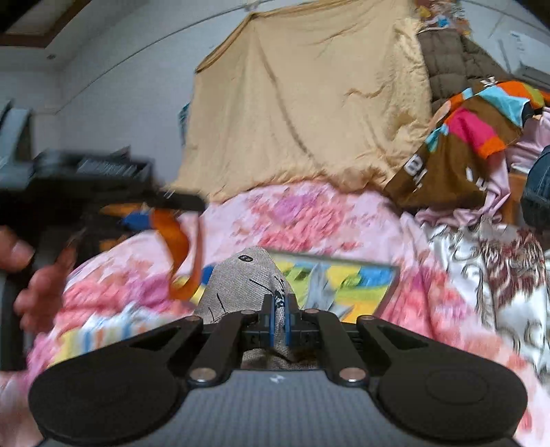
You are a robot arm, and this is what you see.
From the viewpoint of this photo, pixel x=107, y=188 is 0.13 m away.
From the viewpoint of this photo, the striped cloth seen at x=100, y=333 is 0.28 m away.
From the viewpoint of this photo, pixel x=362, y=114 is 0.91 m away.
